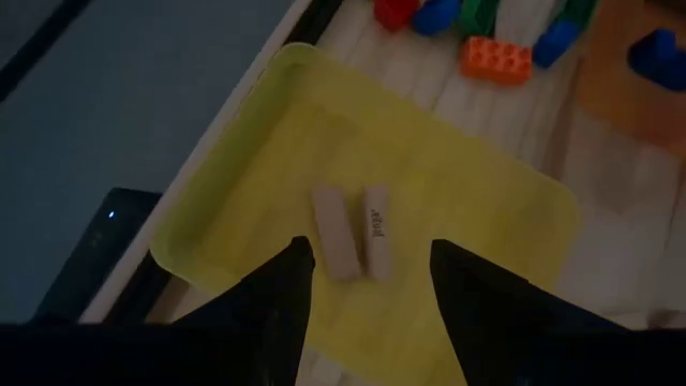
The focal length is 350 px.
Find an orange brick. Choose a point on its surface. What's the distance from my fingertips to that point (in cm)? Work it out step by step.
Where the fingertips would meet: at (377, 256), depth: about 11.0 cm
Orange brick: at (494, 60), depth: about 33.4 cm
Forward = object depth - fingertip depth = 33.4 - 11.0 = 22.4 cm
Right of the fingertips: about 13.5 cm
Down from the fingertips: about -15.0 cm
Straight-line distance = sqrt(forward^2 + right^2 + down^2) = sqrt(22.4^2 + 13.5^2 + (-15.0)^2) = 30.1 cm
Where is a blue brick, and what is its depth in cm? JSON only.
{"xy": [561, 35], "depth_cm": 33.7}
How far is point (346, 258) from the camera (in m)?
0.273
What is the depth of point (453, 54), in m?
0.353
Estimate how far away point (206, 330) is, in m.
0.039
